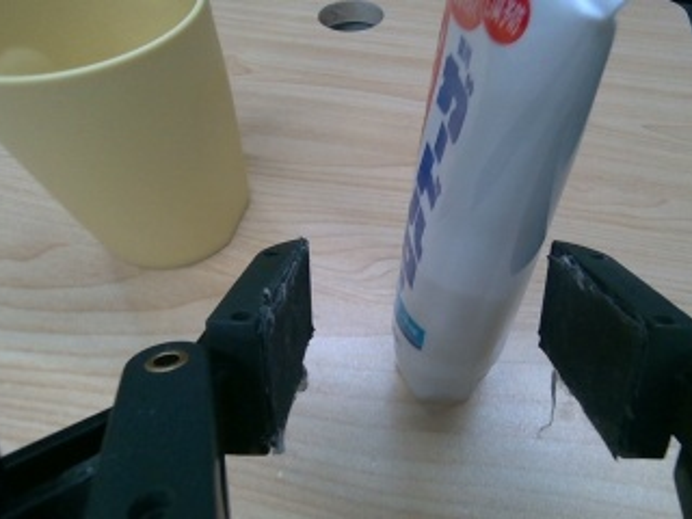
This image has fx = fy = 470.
Quick sanity check: the spot at pixel (314, 407) more than 3.3 in out from the camera?
Options: No | Yes
Yes
the depth at the spot at pixel (256, 202)?
Options: 16 in | 10 in
10 in
camera to the spot at pixel (22, 152) distance pls
Options: 6 in | 11 in
6 in
I need to know: is the spot at pixel (485, 176) nearer the camera than the spot at pixel (690, 461) is?
Options: No | Yes
No
Say the depth of the spot at pixel (184, 158).
Options: 27 in | 7 in | 11 in | 17 in
7 in
